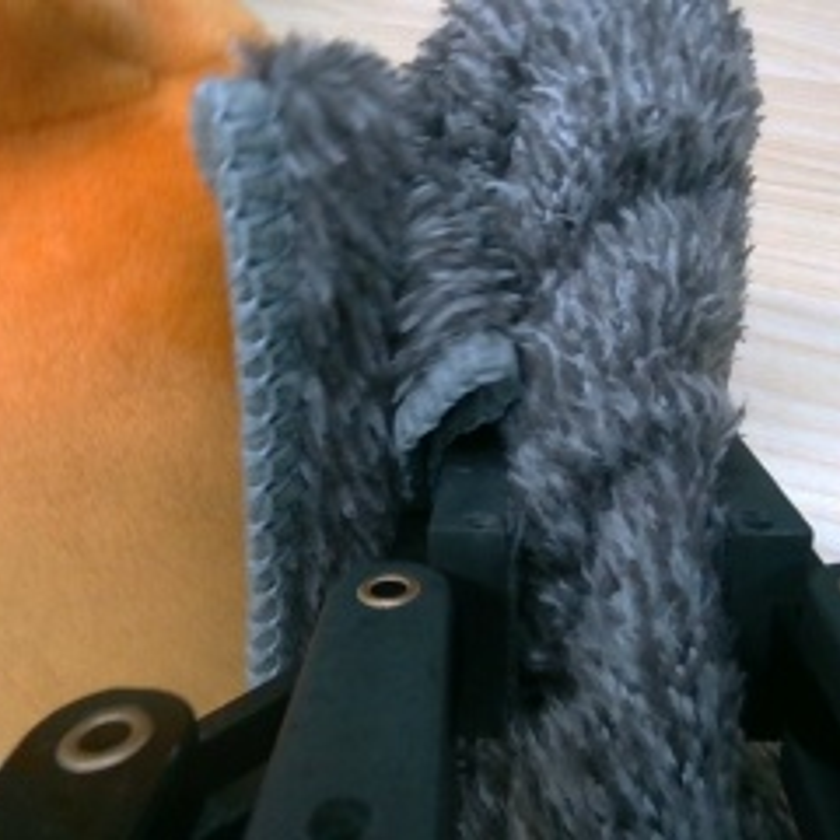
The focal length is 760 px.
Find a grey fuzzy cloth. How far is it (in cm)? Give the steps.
Pixel: (481, 201)
Edge pixels: (247, 432), (737, 413)
Apparent size = sqrt((737 - 247)^2 + (432 - 413)^2) = 490 px
Physical size ≈ 5.7 cm
Depth = focal length * physical size / apparent size = 760 * 5.7 / 490 = 8.8 cm
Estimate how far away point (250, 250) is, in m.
0.088
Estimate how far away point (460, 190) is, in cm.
9.3
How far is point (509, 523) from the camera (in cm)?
7.6
